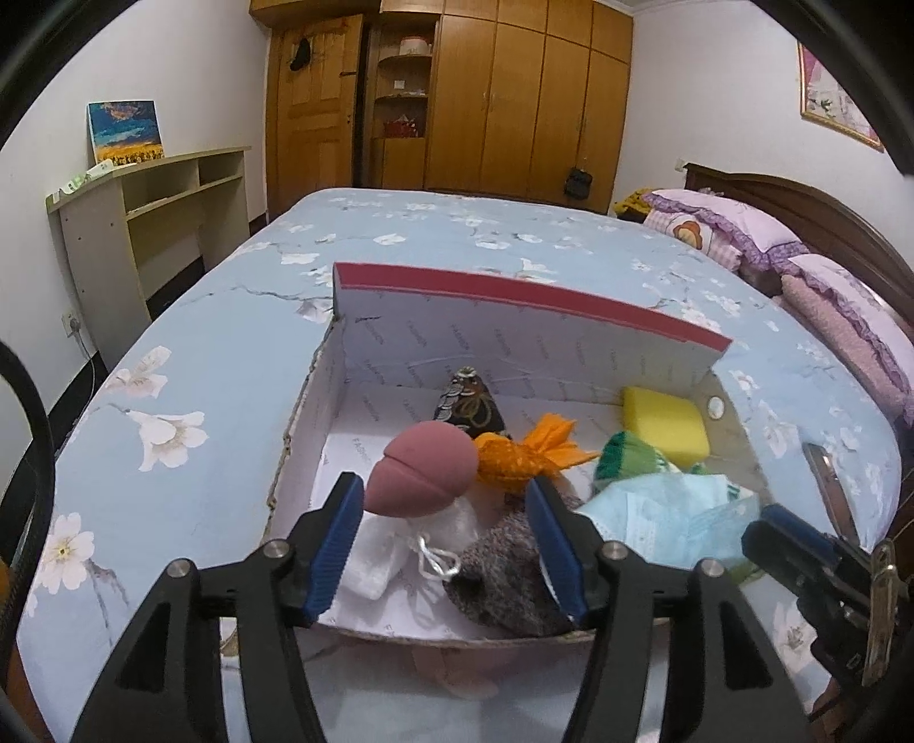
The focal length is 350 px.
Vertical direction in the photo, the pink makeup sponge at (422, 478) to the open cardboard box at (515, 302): up.
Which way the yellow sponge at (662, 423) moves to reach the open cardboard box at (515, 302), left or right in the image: left.
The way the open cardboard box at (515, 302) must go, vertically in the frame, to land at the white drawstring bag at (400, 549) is down.
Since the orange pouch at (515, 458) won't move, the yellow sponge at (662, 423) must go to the left in the image to meet it.
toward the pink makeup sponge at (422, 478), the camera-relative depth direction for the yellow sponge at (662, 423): closer
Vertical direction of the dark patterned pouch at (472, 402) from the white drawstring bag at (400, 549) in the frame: up
